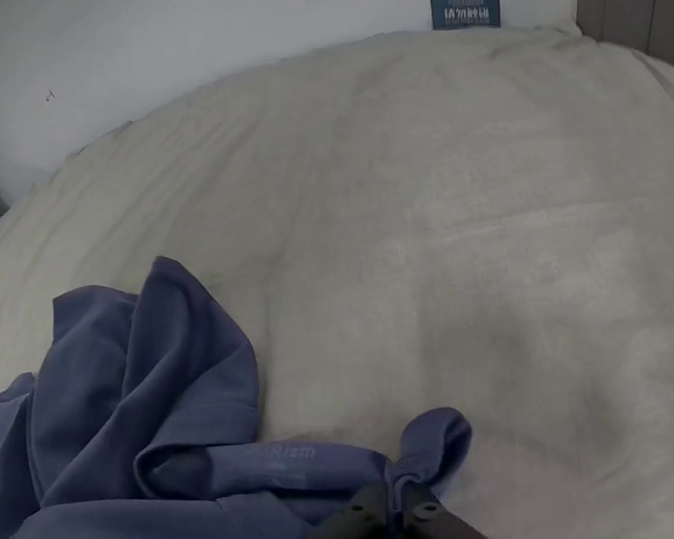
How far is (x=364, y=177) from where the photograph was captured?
22.3cm

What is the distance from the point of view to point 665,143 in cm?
18.3

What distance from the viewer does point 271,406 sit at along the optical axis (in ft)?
0.45

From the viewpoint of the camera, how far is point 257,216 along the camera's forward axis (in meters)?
0.23

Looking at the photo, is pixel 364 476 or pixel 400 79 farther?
pixel 400 79

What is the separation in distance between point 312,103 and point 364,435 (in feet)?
1.16

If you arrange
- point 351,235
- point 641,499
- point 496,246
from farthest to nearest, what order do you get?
point 351,235 > point 496,246 > point 641,499

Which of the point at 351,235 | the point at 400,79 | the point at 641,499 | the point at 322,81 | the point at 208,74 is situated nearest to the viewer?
the point at 641,499

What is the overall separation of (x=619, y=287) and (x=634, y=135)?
179 mm

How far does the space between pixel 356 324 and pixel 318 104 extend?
11.41 inches

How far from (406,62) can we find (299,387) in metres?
0.45

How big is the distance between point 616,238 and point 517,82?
0.810 ft

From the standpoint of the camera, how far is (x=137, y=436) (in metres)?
0.13

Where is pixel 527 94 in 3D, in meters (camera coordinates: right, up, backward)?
(0.171, 0.180, -0.271)

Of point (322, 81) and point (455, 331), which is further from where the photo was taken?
point (322, 81)

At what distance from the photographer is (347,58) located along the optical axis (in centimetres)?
52.5

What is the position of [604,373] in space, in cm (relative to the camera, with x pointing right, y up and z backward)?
(10.6, -3.8, -10.1)

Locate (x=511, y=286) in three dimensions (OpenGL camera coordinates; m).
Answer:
(0.079, -0.006, -0.140)

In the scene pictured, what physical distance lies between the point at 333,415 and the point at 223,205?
7.40 inches

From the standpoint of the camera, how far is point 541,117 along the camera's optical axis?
0.23 metres

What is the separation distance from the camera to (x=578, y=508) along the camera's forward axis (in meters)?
0.07

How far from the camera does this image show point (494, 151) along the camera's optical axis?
0.691 feet
